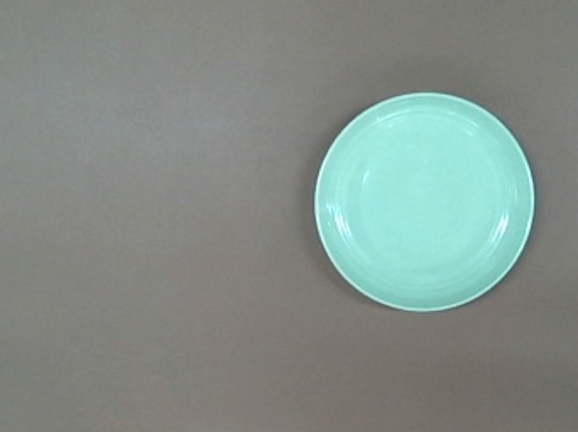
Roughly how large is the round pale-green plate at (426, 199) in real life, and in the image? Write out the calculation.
Real size ≈ 20.1 cm
Opposite edges: (315, 202), (534, 202)
Apparent size = 534 − 315 = 219 px
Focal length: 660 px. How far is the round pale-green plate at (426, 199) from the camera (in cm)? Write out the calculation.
Distance from the camera = focal length × real size / apparent size = 660 × 20.1 / 219 = 60.6 cm
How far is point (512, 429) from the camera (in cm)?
64.9
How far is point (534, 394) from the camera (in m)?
0.64
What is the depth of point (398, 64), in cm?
61.1
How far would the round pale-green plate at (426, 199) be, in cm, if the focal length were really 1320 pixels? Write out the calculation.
Distance from the camera = focal length × real size / apparent size = 1320 × 20.1 / 219 = 121.2 cm
